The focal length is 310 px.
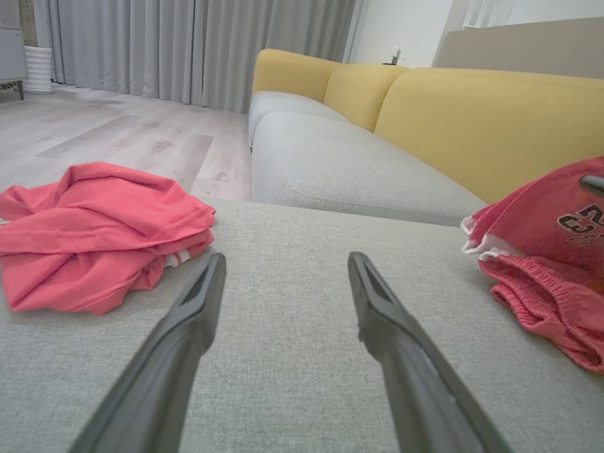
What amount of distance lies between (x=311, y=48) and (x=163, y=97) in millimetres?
1707

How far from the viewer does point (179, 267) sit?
0.852 feet

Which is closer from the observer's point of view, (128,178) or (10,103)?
(128,178)

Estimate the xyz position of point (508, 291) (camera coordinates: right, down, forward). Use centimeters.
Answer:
(19.6, 6.2, 29.3)

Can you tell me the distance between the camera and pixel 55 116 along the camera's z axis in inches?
78.42

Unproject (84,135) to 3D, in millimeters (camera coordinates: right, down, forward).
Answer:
(-1282, -540, 1749)

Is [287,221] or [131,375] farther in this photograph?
[287,221]

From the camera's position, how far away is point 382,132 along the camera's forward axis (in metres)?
1.588

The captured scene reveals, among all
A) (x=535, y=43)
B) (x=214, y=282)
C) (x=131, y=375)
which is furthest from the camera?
(x=535, y=43)

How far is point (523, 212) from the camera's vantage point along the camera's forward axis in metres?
0.281

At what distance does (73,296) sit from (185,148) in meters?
1.882

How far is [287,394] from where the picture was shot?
0.586ft

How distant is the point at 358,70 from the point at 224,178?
1182mm

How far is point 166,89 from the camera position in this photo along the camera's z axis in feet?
10.878

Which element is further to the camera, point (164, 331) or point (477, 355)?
point (477, 355)

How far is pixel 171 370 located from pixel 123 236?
0.182 metres

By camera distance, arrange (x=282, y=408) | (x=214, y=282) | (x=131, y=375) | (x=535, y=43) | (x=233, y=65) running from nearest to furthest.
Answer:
(x=131, y=375), (x=214, y=282), (x=282, y=408), (x=535, y=43), (x=233, y=65)

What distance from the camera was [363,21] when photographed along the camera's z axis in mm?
2977

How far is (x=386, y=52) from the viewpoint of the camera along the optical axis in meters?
2.395

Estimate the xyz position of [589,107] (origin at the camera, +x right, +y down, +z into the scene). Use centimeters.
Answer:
(61.5, -25.6, 66.7)

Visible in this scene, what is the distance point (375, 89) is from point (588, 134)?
120.7cm

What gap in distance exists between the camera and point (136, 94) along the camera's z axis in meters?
3.295

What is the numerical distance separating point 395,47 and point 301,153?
1.925 m
